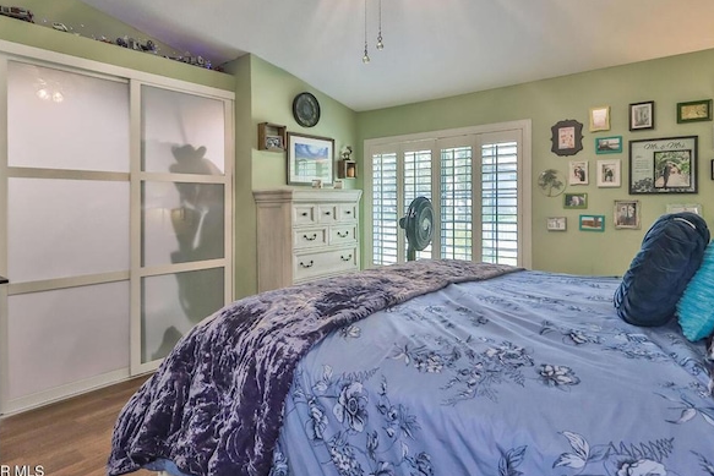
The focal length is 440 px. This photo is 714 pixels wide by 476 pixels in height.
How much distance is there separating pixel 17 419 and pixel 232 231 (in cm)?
190

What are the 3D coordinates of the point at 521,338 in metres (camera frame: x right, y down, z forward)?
(0.46, 0.28, 1.24)

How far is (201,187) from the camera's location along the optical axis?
11.6 feet

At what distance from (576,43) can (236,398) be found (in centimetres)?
317

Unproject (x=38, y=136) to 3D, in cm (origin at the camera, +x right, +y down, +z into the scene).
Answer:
(-197, -63, 265)

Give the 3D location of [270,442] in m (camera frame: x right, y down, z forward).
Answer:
(-0.23, 0.55, 1.17)

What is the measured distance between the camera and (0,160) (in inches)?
98.5

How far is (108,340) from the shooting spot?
3.03m

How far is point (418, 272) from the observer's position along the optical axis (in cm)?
219

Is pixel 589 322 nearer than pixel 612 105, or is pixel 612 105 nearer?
pixel 589 322

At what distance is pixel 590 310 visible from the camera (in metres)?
1.53

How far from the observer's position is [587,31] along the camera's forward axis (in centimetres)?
292

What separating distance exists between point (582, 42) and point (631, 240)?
146 cm

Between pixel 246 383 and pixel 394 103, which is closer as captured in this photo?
pixel 246 383

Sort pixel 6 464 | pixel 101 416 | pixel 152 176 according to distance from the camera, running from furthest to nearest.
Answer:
1. pixel 152 176
2. pixel 101 416
3. pixel 6 464

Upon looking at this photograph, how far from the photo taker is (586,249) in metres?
3.44

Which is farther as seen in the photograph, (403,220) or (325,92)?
(325,92)

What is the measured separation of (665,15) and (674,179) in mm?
1062

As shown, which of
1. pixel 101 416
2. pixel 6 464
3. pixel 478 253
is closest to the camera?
pixel 6 464

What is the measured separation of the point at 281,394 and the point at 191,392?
0.44 m

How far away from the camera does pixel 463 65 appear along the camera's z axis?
3.52 metres

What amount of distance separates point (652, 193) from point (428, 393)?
2.95 metres

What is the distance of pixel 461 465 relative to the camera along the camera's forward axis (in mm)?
907
